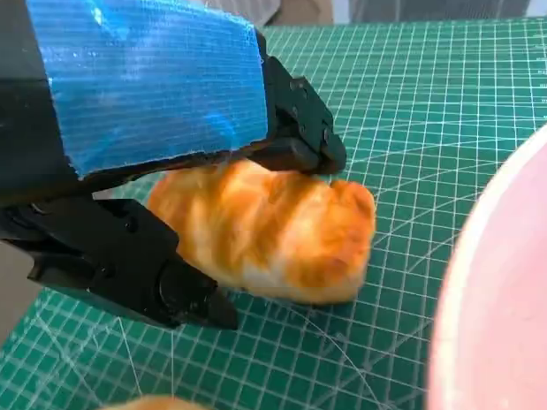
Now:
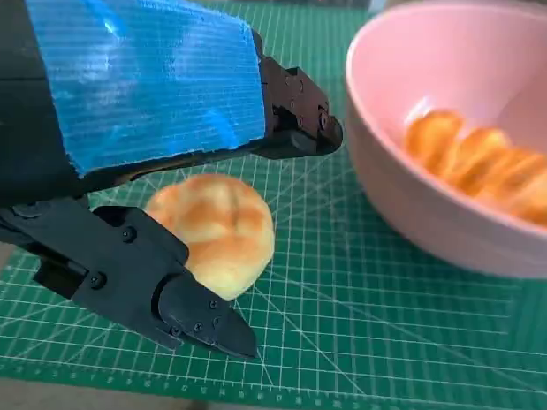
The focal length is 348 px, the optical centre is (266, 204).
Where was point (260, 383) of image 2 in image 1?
out of view
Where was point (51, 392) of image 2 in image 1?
out of view
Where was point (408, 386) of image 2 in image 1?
out of view
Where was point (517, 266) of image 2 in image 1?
out of view
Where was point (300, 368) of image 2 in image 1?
out of view
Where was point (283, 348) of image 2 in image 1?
out of view
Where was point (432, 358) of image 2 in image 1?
out of view
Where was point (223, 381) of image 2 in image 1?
out of view
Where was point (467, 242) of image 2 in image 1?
out of view
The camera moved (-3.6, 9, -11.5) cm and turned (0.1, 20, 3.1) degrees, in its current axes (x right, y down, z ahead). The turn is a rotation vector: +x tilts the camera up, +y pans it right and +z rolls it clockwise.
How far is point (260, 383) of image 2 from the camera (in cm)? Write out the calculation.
In image 1: out of view, so can't triangulate
Estimated depth ~ 17.7 cm
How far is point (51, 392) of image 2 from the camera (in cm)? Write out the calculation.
In image 1: out of view, so can't triangulate
Estimated depth ~ 17.2 cm
